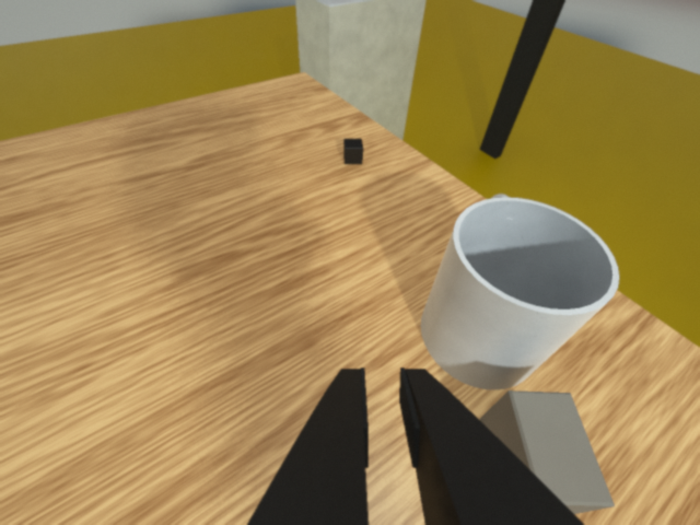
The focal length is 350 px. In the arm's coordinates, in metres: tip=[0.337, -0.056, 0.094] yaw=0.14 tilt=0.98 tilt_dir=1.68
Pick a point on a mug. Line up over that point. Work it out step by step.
Mug: at (524, 269)
Going straight down, the gripper lands at: (361, 457)
Error right in the picture ≈ 0.118 m
Error up in the picture ≈ 0.114 m
Picture right, in the arm's axes = (cos(yaw), sin(yaw)) = (cos(0.14), sin(0.14)) = (0.990, 0.140)
Picture up, in the arm's axes = (-sin(yaw), cos(yaw)) = (-0.140, 0.990)
Move = error right × picture right + error up × picture up = 0.118 × (0.990, 0.140) + 0.114 × (-0.140, 0.990) = (0.101, 0.129) m
New position = tip + move = (0.337, -0.056) + (0.101, 0.129) = (0.438, 0.073) m
Distance to move = √(0.101² + 0.129²) = 0.164 m
Lined up already (within 0.02 m)? 0.164 ≥ 0.02, so no
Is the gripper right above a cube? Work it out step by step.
Cube: at (352, 151)
Going straight down, the gripper lands at: (361, 457)
Error right in the picture ≈ -0.006 m
Error up in the picture ≈ 0.302 m
Picture right, in the arm's axes = (cos(yaw), sin(yaw)) = (cos(0.14), sin(0.14)) = (0.990, 0.140)
Picture up, in the arm's axes = (-sin(yaw), cos(yaw)) = (-0.140, 0.990)
Move = error right × picture right + error up × picture up = -0.006 × (0.990, 0.140) + 0.302 × (-0.140, 0.990) = (-0.048, 0.298) m
New position = tip + move = (0.337, -0.056) + (-0.048, 0.298) = (0.289, 0.242) m
Distance to move = √((-0.048)² + 0.298²) = 0.302 m
Lined up (within 0.02 m)? 0.302 ≥ 0.02, so no
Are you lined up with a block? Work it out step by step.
Block: at (551, 445)
Going straight down, the gripper lands at: (361, 457)
Error right in the picture ≈ 0.089 m
Error up in the picture ≈ -0.004 m
Picture right, in the arm's axes = (cos(yaw), sin(yaw)) = (cos(0.14), sin(0.14)) = (0.990, 0.140)
Picture up, in the arm's axes = (-sin(yaw), cos(yaw)) = (-0.140, 0.990)
Move = error right × picture right + error up × picture up = 0.089 × (0.990, 0.140) + (-0.004) × (-0.140, 0.990) = (0.089, 0.009) m
New position = tip + move = (0.337, -0.056) + (0.089, 0.009) = (0.426, -0.047) m
Distance to move = √(0.089² + 0.009²) = 0.089 m
Lined up (within 0.02 m)? 0.089 ≥ 0.02, so no
